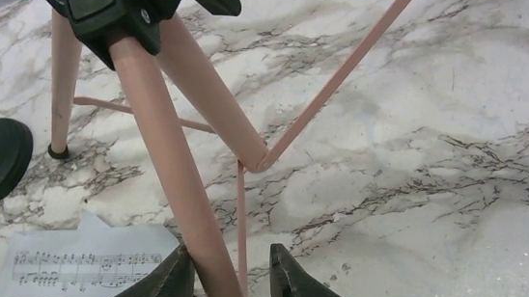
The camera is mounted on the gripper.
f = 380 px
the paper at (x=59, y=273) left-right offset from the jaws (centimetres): left: 17.0
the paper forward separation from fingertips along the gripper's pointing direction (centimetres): 9.7
